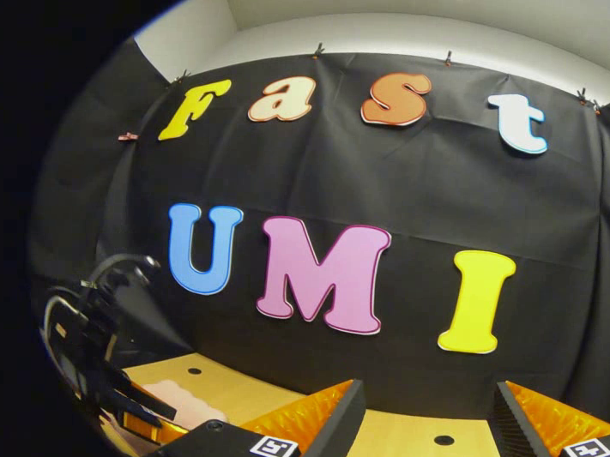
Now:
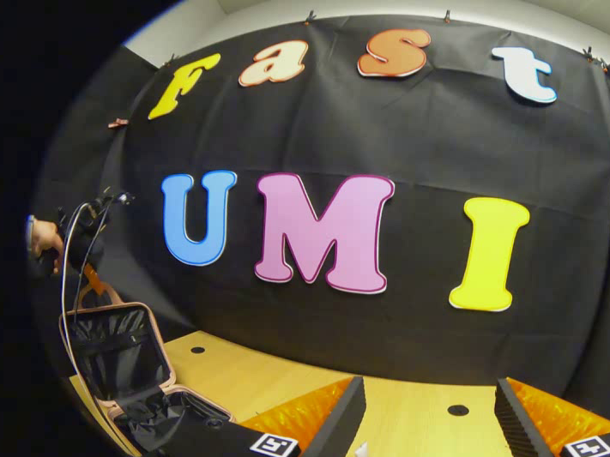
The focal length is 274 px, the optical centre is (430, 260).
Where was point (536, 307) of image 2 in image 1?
[520, 350]
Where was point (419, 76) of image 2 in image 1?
[419, 126]
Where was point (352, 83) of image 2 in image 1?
[355, 130]
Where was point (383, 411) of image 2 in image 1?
[374, 438]
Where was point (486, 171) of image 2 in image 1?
[477, 225]
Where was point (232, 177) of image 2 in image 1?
[238, 214]
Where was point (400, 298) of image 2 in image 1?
[392, 340]
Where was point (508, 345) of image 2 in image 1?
[492, 384]
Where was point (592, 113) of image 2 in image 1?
[581, 161]
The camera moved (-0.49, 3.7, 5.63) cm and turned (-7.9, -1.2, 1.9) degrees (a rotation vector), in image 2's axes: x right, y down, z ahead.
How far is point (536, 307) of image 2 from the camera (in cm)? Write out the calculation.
Match in image 1: (520, 350)
Lens distortion: too large to triangulate
Depth by eye ≈ 67.1 cm
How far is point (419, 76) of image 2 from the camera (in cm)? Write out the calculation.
Match in image 1: (419, 126)
Lens distortion: too large to triangulate
Depth by eye ≈ 60.0 cm
